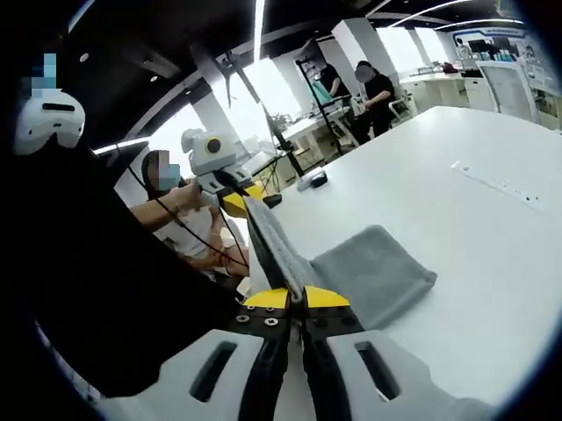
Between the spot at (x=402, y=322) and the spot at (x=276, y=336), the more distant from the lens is the spot at (x=402, y=322).
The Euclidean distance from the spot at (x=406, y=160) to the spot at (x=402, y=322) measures 18.5 inches.
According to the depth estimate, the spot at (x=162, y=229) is 31.0 inches from the camera.
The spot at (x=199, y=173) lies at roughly 10.6 inches from the camera.
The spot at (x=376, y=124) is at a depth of 72.3 inches.
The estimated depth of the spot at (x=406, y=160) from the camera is 18.9 inches.
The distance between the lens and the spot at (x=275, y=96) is 157.0 inches.
